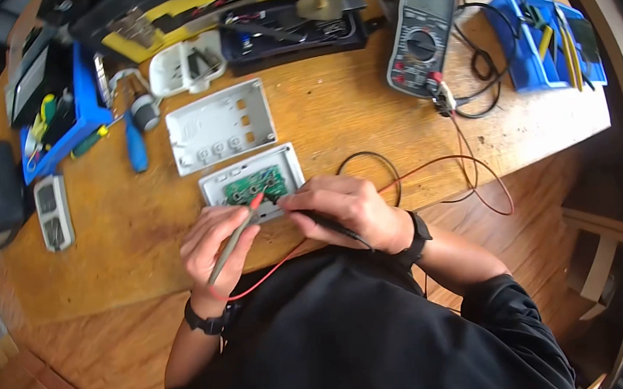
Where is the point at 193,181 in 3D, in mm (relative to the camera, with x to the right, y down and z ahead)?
(-172, -19, 356)

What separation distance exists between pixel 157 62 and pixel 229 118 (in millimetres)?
153

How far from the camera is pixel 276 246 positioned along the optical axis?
1.212ft

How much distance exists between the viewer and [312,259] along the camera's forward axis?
1.228 ft

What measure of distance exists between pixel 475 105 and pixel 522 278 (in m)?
1.735

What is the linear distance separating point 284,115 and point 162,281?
0.330 metres

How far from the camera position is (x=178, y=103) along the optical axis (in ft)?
1.161

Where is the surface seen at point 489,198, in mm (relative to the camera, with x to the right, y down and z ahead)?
(1013, 11, 1264)

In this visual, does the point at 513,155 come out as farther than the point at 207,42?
Yes

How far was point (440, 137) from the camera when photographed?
361 millimetres

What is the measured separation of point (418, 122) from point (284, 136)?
19.7cm

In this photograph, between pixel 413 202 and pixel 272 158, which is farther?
pixel 413 202

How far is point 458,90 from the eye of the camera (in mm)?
354

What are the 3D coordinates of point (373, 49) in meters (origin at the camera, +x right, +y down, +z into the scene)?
(0.087, -0.214, 0.337)

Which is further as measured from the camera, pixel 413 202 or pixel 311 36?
pixel 413 202

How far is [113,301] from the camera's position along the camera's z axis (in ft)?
1.251

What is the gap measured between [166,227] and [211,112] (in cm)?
18.6

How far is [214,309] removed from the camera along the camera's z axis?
32.7 cm

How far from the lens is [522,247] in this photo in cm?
131.6

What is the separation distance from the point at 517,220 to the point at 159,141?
1785 millimetres

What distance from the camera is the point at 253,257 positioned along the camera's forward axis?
1.215ft
